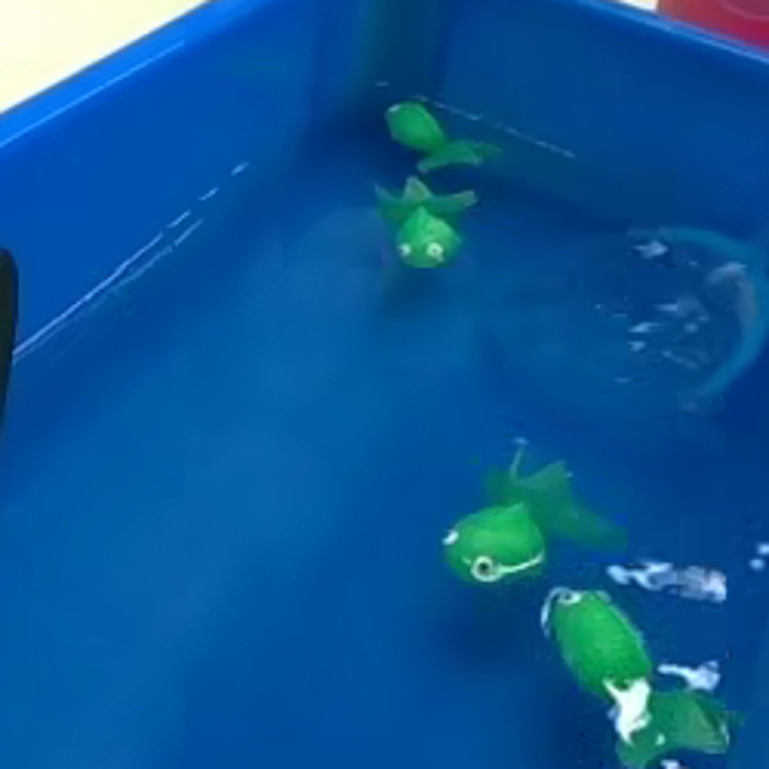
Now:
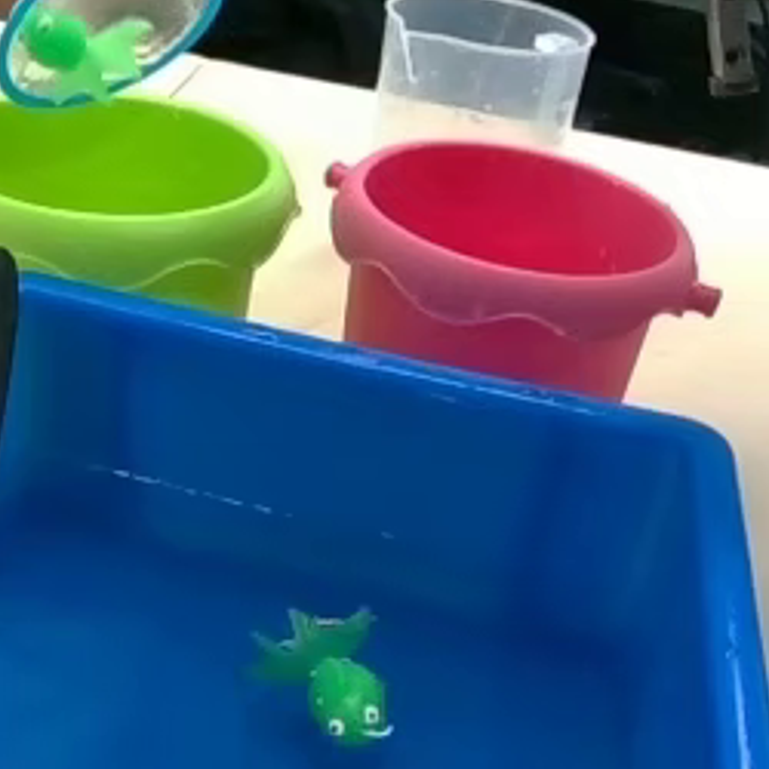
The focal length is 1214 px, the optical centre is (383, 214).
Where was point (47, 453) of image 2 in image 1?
[373, 82]
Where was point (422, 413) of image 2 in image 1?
[706, 76]
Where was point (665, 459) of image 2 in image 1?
out of view
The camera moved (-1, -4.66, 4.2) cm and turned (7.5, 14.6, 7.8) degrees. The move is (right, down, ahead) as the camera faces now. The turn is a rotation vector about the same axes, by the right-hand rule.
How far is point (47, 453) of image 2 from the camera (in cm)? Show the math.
Same point in image 1: (373, 82)
Lens distortion: small
With the camera's turn undone = (373, 82) rotated by (-7.5, -14.6, -7.8) degrees = (50, 264)
Disparity in y = 264 - 453 = -189 px
Pixels from centre = 264 - 214 = 50 px
Depth = (focal length · move down - pixels from centre · move ahead) / disparity = (1214 · (-4.66) - 50 · 4.2) / (-189) = (-5657.24 - 210) / (-189) = -5867.24 / (-189) = 31.0 cm
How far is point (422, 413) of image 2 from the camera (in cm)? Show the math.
Same point in image 1: (706, 76)
Lens distortion: small
With the camera's turn undone = (706, 76) rotated by (-7.5, -14.6, -7.8) degrees = (379, 218)
Disparity in y = 218 - 413 = -195 px
Pixels from centre = 218 - 214 = 4 px
Depth = (focal length · move down - pixels from centre · move ahead) / disparity = (1214 · (-4.66) - 4 · 4.2) / (-195) = (-5657.24 - 16.8) / (-195) = -5674.04 / (-195) = 29.1 cm
